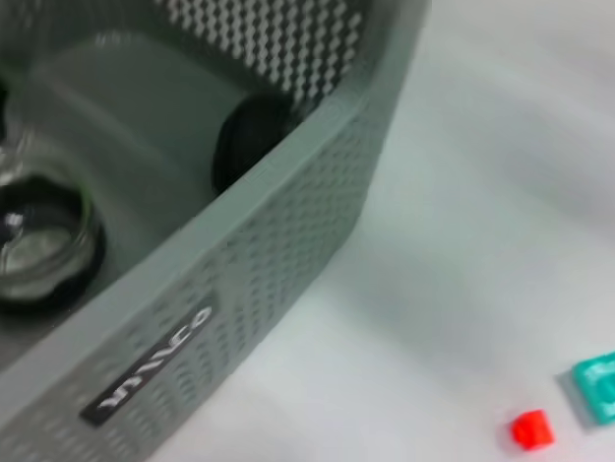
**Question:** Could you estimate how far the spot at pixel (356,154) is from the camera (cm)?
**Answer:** 25.8

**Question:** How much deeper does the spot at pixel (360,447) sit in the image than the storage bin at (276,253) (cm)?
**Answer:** 5.0

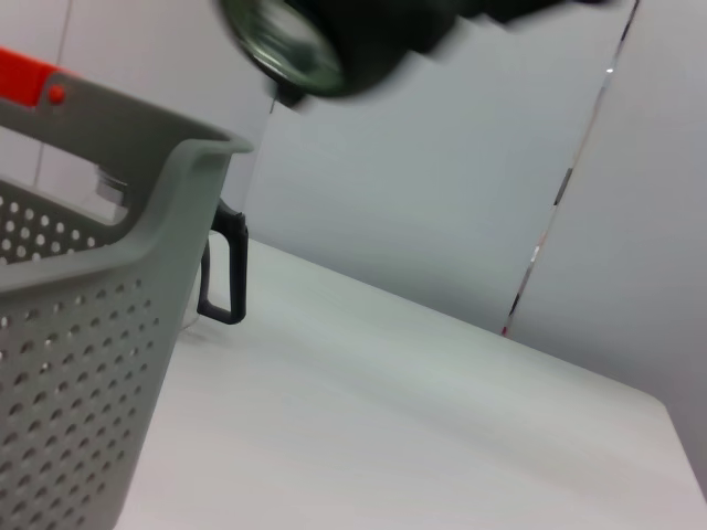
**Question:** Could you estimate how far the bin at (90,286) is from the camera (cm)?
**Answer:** 21.3

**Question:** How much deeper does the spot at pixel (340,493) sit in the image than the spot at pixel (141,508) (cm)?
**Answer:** 6.5

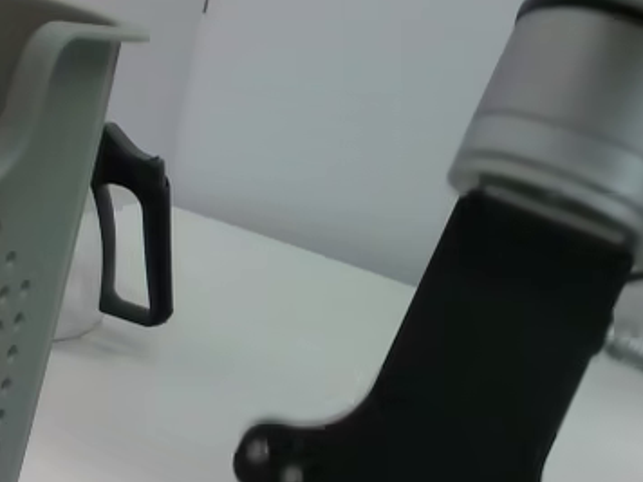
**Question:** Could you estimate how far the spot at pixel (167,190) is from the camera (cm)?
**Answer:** 58.7

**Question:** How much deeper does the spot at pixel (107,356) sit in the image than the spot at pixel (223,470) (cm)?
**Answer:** 9.7

